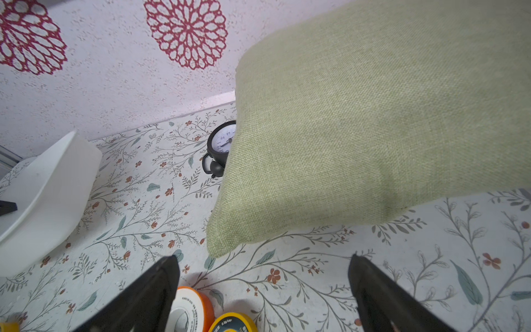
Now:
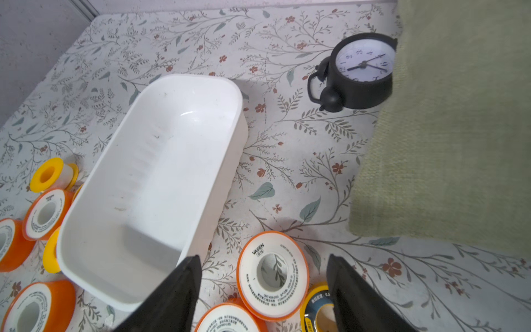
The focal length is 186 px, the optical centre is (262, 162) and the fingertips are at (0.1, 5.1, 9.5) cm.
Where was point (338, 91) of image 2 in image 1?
[219, 162]
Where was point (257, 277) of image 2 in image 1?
out of view
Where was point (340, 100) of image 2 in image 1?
[222, 167]
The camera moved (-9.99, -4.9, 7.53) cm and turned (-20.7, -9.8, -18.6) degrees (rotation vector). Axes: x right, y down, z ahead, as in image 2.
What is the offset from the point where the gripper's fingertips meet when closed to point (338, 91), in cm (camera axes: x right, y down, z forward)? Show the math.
In image 1: (219, 162)
Lens distortion: small
Corrected for the turn = (219, 162) rotated by (20.7, 9.8, 18.6) degrees = (263, 84)
Shift in x = 263 - 338 = -75 px
Pixels from centre = 263 - 262 = 1 px
Depth = (focal length * move right - pixels from centre * move ahead) / shift = (186 * (-9.99) - 1 * 7.53) / (-75) = (-1858.14 - 7.53) / (-75) = -1865.67 / (-75) = 24.9 cm
Right of the camera ≈ 10.1 cm
Down from the camera ≈ -8.8 cm
From the fingertips = (right, down, depth) - fingertips = (10.1, -8.8, 24.9) - (0.1, 5.1, 9.5) = (10.0, -13.9, 15.4) cm
Between the fingers? no
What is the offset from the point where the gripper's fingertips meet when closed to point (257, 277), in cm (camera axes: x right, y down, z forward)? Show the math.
In image 1: out of view, so can't triangulate
Depth by eye ≈ 18.9 cm
Right of the camera ≈ -0.6 cm
Down from the camera ≈ 10.9 cm
From the fingertips = (right, down, depth) - fingertips = (-0.6, 10.9, 18.9) - (0.1, 5.1, 9.5) = (-0.7, 5.8, 9.4) cm
Between the fingers? no
